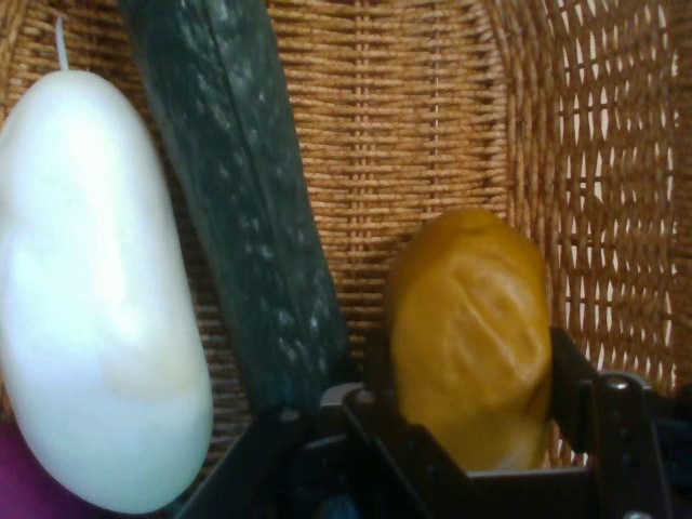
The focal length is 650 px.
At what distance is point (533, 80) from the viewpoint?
0.764 feet

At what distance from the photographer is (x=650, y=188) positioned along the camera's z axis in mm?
201

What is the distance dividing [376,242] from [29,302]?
0.375 ft

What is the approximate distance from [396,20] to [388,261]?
0.086 meters

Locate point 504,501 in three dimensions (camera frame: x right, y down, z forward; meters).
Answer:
(0.026, 0.040, 0.108)

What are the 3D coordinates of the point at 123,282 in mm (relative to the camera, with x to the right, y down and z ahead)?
(-60, 7, 177)

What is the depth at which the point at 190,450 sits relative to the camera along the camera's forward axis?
7.53 inches

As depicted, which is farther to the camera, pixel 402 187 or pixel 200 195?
pixel 402 187

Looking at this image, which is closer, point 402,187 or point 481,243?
point 481,243

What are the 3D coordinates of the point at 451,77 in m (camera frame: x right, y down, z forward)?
(0.038, -0.065, 0.237)

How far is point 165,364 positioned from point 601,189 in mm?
149

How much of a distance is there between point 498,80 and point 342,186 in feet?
0.223

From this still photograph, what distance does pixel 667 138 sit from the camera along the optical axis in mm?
195

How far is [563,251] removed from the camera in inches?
9.03

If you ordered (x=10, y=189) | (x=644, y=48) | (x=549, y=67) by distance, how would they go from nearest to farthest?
(x=10, y=189), (x=644, y=48), (x=549, y=67)

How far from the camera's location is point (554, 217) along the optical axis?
0.232m

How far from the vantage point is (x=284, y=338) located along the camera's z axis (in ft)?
0.631

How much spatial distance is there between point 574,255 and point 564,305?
18mm

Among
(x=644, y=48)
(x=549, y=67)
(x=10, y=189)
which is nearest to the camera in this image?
(x=10, y=189)

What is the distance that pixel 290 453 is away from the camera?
125mm

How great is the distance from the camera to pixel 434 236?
0.183m

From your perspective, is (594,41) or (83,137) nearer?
(83,137)

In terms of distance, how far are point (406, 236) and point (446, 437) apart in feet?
0.296
